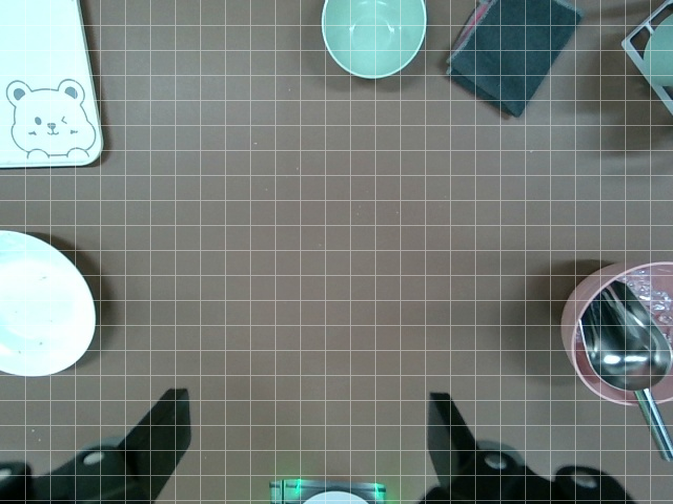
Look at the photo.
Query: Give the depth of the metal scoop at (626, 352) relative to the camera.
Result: Roughly 21.1 inches.
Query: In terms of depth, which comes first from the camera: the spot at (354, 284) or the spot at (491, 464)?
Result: The spot at (491, 464) is closer to the camera.
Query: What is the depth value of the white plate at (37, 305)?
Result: About 24.1 inches from the camera.
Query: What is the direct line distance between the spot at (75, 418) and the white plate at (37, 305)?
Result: That's roughly 8.0 inches.
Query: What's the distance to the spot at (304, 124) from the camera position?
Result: Depth: 21.5 inches.
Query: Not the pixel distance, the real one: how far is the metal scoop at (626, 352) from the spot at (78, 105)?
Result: About 31.6 inches apart.
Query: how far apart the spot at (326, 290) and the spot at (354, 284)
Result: Approximately 1.7 inches.
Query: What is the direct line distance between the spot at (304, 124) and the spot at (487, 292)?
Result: About 14.0 inches.
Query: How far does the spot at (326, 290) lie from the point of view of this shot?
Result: That's 23.7 inches.
